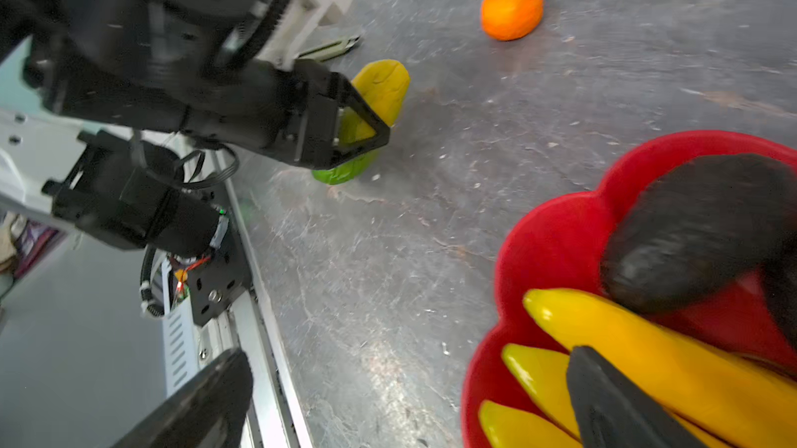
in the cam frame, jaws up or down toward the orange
Up

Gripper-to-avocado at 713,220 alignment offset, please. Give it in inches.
Right by 5.5 inches; up by 0.1 inches

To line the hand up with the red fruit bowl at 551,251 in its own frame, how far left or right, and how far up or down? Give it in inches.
Right by 3.4 inches; down by 1.5 inches

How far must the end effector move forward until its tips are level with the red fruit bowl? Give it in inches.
~3.9 inches

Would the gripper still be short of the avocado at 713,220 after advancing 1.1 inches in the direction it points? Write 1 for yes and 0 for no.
1

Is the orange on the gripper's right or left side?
Right

